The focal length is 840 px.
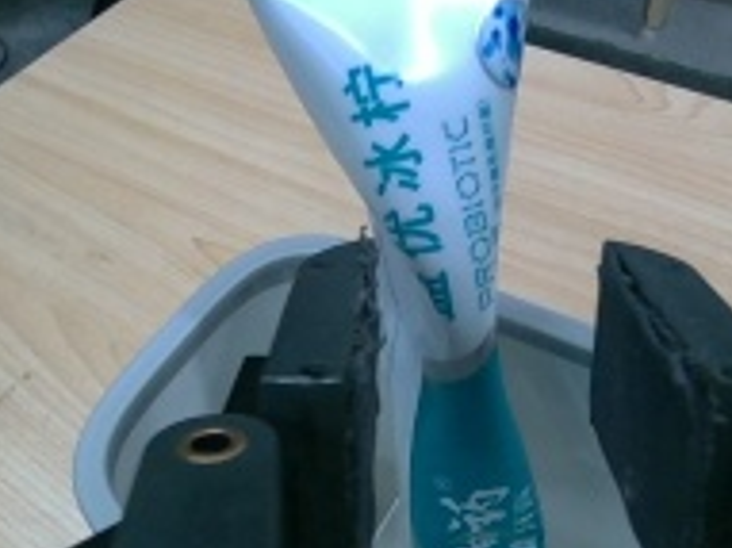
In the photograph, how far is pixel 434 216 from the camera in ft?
0.28

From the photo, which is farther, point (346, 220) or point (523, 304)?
point (346, 220)

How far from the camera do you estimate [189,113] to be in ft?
1.31

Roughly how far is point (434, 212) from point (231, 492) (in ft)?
0.12

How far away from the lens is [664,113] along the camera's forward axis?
14.40 inches

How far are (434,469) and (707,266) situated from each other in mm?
244

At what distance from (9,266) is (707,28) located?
52.08 inches

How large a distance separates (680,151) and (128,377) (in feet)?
0.88

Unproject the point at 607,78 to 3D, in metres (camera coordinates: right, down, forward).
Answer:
(0.114, -0.092, 0.384)

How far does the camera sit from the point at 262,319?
0.612 feet

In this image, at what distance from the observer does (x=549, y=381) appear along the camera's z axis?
0.555ft

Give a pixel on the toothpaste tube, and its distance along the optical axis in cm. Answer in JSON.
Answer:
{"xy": [431, 182], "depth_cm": 8.5}

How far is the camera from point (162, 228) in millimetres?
350

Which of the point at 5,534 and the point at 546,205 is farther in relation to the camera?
the point at 546,205

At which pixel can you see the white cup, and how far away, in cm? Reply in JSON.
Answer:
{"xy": [162, 373], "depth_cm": 16.7}

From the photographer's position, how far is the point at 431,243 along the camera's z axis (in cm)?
8.8

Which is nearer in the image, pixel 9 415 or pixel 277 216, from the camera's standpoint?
pixel 9 415

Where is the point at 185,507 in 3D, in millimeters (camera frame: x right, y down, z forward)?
(-13, 17, 62)

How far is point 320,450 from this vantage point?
75mm
